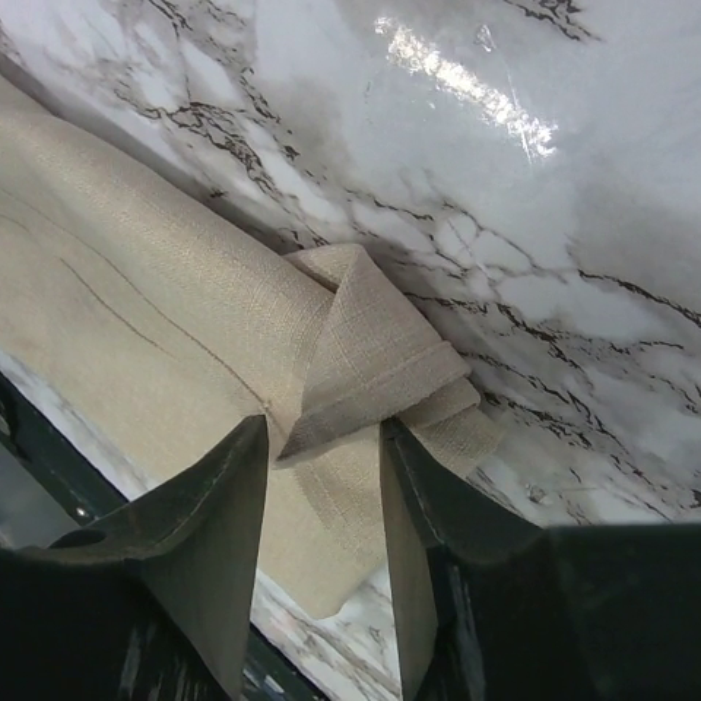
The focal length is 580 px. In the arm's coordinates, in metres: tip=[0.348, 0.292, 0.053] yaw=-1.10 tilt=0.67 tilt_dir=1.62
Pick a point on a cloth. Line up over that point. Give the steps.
Cloth: pixel (171, 327)
Going straight down, the gripper lands at: (322, 429)
Offset right in the image ≈ -0.085 m
Offset up in the image ≈ -0.011 m (measured parallel to the ground, though from here the point appears above the landing spot)
Image right, in the arm's axes = (cos(yaw), sin(yaw)) = (cos(-1.10), sin(-1.10)) = (0.454, -0.891)
Image up, in the arm's axes = (-sin(yaw), cos(yaw)) = (0.891, 0.454)
Move = offset right × image right + offset up × image up = -0.085 × (0.454, -0.891) + (-0.011) × (0.891, 0.454) = (-0.048, 0.071) m
New position = tip + move = (0.348, 0.292) + (-0.048, 0.071) = (0.300, 0.363) m
Distance to move = √((-0.048)² + 0.071²) = 0.086 m
Lined up to begin with (within 0.02 m)? 0.086 ≥ 0.02, so no
